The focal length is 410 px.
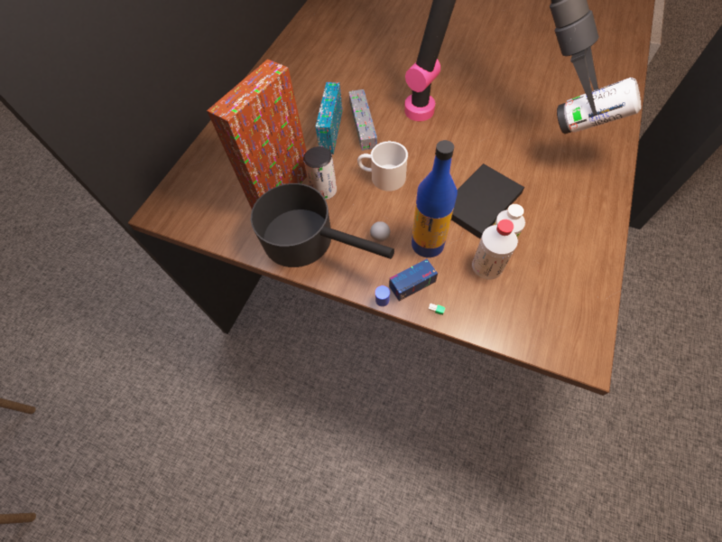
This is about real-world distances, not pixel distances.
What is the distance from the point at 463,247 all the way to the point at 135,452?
4.530ft

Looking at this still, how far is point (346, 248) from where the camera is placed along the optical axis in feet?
3.129

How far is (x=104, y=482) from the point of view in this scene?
1.441 meters

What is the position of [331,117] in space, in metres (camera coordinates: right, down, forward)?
(-0.074, -0.387, 1.036)

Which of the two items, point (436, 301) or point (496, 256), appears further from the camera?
point (436, 301)

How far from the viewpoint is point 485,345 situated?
2.713ft

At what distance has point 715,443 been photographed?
1.412m

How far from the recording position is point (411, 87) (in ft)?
3.505

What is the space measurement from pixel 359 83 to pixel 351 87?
0.094ft

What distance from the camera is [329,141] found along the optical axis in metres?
1.060

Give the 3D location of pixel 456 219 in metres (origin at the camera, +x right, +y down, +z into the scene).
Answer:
(0.224, -0.120, 0.963)

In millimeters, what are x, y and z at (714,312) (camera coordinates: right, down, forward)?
(1415, 164, 1640)

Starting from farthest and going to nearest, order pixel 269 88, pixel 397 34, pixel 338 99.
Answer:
pixel 397 34 > pixel 338 99 > pixel 269 88

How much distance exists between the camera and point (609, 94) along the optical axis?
808mm

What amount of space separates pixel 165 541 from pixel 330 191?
4.167 ft

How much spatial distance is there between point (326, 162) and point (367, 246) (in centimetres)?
24.0

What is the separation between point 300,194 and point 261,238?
0.538ft

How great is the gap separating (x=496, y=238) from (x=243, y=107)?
1.773 feet

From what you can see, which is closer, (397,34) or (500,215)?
(500,215)

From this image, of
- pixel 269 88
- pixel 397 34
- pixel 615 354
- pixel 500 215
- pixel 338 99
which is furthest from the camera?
pixel 615 354

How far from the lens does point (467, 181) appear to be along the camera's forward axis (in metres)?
1.003

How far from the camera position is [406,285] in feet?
2.801

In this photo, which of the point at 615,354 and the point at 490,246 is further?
the point at 615,354
